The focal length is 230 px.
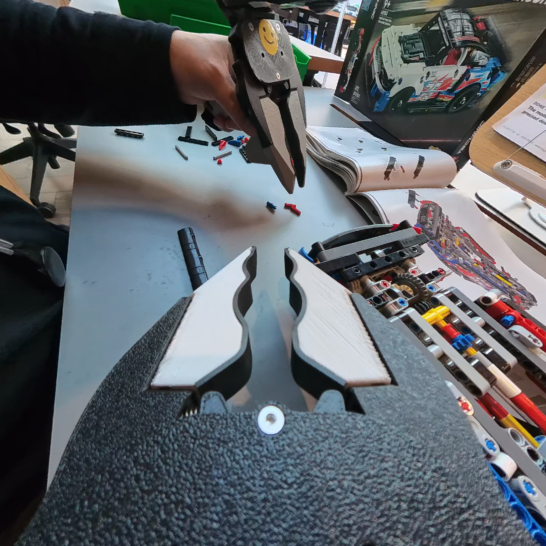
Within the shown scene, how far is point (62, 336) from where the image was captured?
6.43 inches

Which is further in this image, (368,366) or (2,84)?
(2,84)

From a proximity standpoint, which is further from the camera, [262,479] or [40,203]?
[40,203]

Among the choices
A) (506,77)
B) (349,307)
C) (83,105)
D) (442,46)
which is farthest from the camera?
(442,46)

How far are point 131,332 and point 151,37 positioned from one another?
0.281 m

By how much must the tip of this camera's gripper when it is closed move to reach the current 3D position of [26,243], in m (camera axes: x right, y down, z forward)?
(-0.195, -0.010, 0.029)

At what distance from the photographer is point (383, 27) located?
54.1 cm

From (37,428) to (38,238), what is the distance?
152mm

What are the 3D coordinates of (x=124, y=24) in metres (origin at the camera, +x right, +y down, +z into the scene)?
(-0.144, -0.241, 0.222)

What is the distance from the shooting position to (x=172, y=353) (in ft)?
0.232

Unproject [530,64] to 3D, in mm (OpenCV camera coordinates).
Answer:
(399, -323, 355)

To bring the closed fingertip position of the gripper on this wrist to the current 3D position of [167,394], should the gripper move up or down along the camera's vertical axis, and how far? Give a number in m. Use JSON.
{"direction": "down", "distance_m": 0.046}

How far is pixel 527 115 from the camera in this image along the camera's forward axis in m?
0.331

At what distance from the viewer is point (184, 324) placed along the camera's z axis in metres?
0.081

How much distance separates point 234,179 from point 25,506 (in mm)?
368

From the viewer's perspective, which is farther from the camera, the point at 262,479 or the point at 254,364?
the point at 254,364

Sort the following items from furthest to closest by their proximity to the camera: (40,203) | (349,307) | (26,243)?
(40,203)
(26,243)
(349,307)

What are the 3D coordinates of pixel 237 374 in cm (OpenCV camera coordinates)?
(-1.1, 3.1, 7.0)

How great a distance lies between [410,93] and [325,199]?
16.37 inches

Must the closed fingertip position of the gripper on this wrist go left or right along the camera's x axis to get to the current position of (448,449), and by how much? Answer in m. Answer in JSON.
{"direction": "right", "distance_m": 0.039}

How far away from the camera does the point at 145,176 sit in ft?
0.975

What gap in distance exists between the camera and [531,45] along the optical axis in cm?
33.6

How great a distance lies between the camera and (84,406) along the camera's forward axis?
5.53 inches

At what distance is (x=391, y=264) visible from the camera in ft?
0.556

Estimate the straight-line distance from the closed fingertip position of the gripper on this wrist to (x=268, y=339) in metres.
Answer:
0.077

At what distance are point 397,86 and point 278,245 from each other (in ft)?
1.867

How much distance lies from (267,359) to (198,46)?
30.1 centimetres
